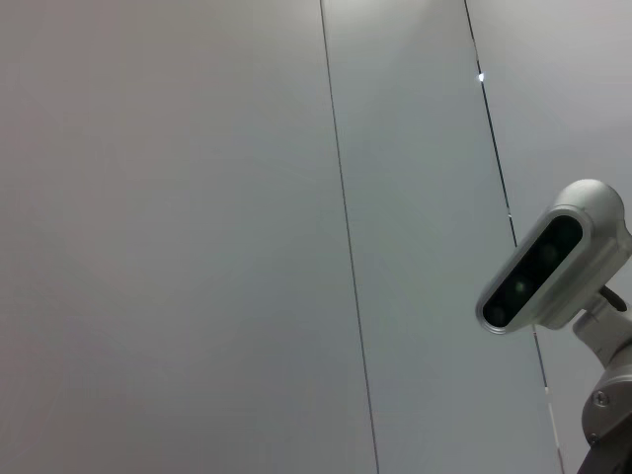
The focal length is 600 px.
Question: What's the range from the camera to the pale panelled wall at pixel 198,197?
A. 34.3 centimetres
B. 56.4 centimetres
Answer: B

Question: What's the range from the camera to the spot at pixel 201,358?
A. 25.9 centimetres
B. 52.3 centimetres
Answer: B

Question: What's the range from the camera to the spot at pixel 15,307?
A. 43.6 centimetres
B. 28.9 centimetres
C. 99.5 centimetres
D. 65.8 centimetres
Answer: A

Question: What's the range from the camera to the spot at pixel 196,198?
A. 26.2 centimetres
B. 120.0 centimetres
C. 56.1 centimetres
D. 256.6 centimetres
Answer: C

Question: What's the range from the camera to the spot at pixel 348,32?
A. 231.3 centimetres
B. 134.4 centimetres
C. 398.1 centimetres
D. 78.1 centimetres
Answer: D

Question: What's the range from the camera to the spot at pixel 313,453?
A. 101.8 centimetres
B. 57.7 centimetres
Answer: B

